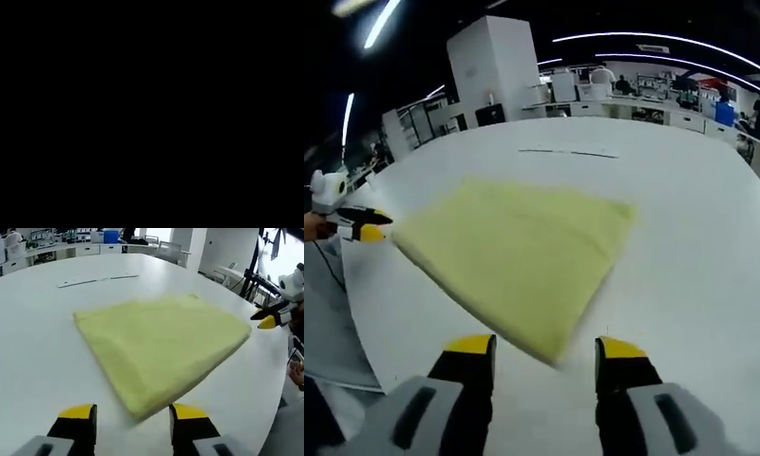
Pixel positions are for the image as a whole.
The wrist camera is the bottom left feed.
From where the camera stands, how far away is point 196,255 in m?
3.981

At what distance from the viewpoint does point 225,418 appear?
15.3 cm

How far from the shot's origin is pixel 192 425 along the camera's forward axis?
0.083 m

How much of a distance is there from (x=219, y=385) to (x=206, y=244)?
226.22 inches

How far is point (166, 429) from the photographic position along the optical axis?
0.135 metres

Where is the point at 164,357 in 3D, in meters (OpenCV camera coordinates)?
(0.019, 0.022, 0.210)

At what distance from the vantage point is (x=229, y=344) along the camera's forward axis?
10.74 inches

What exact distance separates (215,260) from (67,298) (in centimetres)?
544.3

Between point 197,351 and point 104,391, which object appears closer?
point 104,391

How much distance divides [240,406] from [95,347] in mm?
229

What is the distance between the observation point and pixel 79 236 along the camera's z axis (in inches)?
155.29

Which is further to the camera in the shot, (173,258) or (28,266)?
(173,258)

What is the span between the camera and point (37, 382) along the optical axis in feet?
0.453

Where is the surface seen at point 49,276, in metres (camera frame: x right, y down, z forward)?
(-0.399, -0.268, 0.438)

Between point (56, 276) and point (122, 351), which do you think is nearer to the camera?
point (122, 351)

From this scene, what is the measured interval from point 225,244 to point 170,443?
220.80 inches

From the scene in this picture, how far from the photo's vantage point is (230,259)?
386.0cm

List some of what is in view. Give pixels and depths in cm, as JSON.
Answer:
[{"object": "large white table", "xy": [5, 339], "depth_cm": 17.0}, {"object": "folded yellow garment", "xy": [164, 345], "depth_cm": 22.9}]
